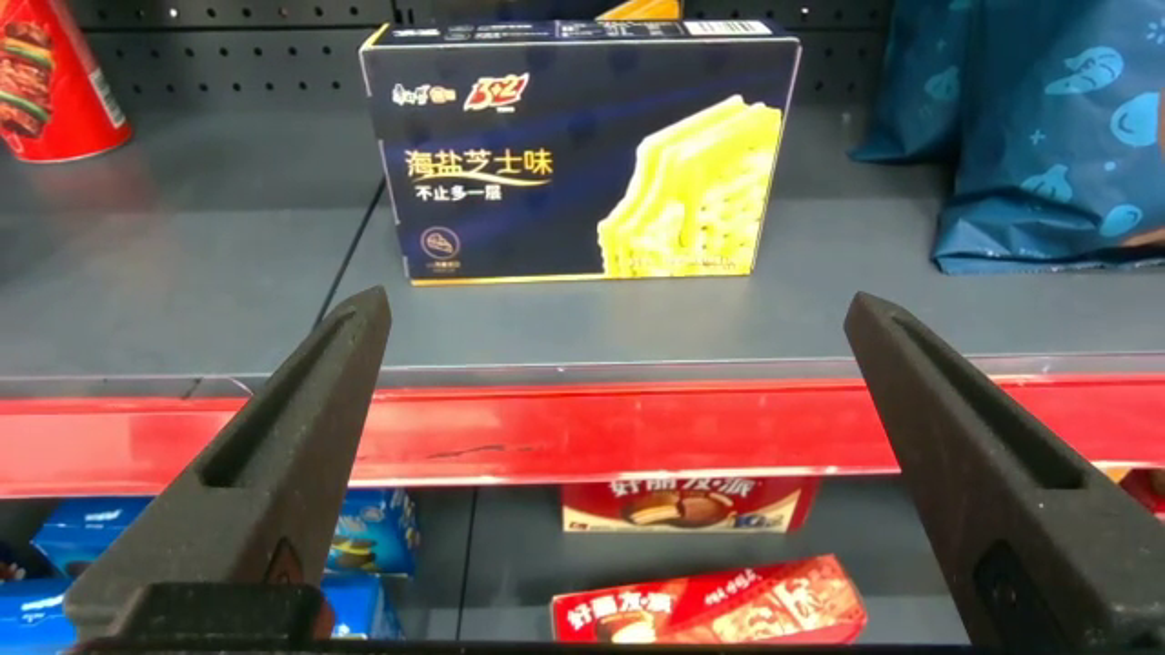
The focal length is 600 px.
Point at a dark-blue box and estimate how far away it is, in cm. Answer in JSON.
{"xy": [583, 155], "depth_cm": 30.9}
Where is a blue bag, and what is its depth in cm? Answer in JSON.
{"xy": [1038, 126], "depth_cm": 33.0}
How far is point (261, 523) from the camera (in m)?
0.074
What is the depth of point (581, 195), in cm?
32.3
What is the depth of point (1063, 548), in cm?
6.9
